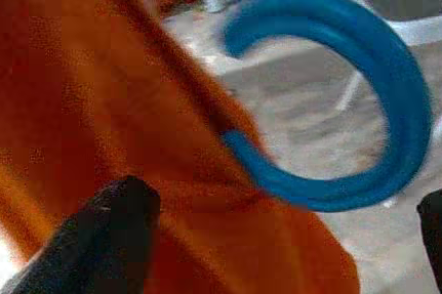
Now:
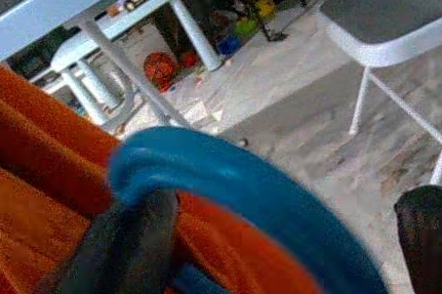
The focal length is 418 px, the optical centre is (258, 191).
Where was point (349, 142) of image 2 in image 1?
[335, 117]
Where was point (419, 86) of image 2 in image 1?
hidden
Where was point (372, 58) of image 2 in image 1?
hidden
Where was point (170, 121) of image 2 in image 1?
hidden
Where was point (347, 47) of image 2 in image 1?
hidden
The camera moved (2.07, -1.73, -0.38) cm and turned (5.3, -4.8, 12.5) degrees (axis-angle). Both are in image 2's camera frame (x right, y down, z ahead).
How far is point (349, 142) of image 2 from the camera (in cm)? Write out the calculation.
Match in image 1: (335, 117)
Lens distortion: small
With the camera's turn undone = (335, 117) rotated by (-5.3, 4.8, -12.5) degrees = (356, 136)
Shift in x = 356 − 349 = 7 px, too small to triangulate
Estimated depth ≈ 116.9 cm
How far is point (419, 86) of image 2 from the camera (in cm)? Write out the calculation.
Match in image 1: hidden, so can't triangulate
Estimated depth ≈ 119.8 cm
